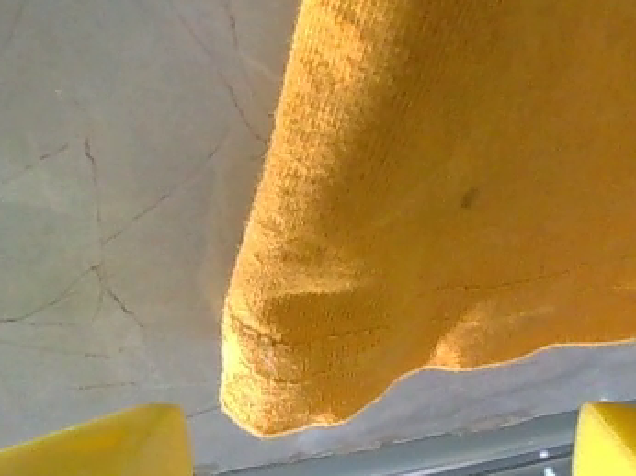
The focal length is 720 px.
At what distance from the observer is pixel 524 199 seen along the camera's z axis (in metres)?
0.100

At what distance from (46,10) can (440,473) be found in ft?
0.610

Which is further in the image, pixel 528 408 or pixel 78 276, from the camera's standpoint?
pixel 528 408

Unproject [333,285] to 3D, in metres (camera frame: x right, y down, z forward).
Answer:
(0.002, 0.006, 0.097)

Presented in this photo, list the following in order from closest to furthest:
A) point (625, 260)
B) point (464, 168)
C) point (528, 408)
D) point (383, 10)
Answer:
1. point (383, 10)
2. point (464, 168)
3. point (625, 260)
4. point (528, 408)

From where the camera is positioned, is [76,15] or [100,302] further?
[100,302]

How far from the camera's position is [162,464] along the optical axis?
0.087 metres

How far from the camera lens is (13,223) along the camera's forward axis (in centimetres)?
8.8

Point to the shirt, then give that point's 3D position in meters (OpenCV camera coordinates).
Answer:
(625, 56), at (0.038, -0.023, 0.086)

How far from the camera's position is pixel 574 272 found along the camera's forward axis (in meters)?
0.122

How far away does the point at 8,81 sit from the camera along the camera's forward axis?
0.234 ft

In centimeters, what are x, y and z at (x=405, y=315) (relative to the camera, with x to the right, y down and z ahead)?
(1.3, 1.1, 10.9)

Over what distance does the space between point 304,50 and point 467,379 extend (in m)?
0.113

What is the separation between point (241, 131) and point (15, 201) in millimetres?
27

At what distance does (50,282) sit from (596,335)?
100 millimetres

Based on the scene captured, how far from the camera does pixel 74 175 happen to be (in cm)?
8.4

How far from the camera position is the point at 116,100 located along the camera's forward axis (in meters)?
0.077

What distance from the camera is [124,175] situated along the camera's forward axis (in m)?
0.086
